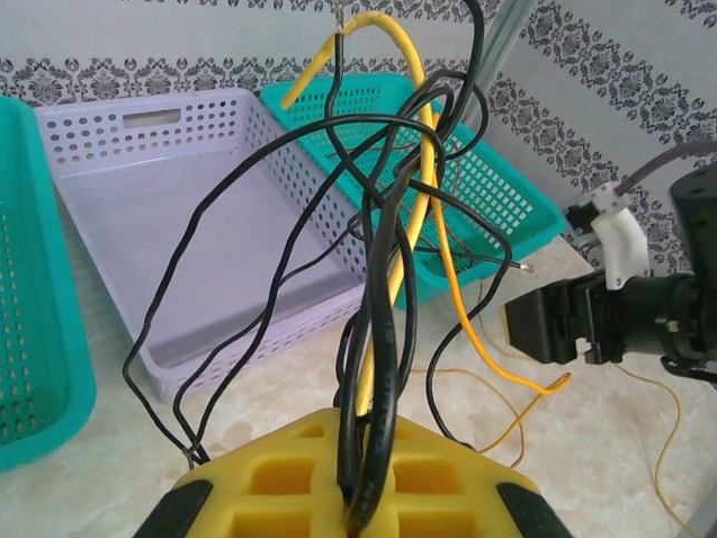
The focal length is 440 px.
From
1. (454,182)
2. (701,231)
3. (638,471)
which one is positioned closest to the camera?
(701,231)

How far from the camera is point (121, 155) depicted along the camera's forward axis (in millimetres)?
520

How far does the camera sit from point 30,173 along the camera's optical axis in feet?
1.18

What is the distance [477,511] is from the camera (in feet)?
0.19

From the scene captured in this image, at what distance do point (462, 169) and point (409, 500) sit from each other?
621 millimetres

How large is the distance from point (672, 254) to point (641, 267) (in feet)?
1.43

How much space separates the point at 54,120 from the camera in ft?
1.47

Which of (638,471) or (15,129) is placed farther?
(638,471)

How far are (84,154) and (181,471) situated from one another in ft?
1.20

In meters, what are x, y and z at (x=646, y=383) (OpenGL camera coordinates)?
(0.367, -0.145, -0.563)

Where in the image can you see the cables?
[386,224]

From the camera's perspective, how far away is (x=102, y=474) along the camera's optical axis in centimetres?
33.0

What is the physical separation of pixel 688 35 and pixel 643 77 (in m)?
0.07

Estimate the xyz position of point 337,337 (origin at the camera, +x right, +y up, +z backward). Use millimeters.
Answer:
(-23, -72, -471)

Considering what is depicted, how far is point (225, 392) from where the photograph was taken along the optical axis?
1.305ft

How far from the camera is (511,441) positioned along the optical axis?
0.45 metres

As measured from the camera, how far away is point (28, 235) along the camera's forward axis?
0.40m

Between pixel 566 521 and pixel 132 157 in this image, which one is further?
pixel 132 157
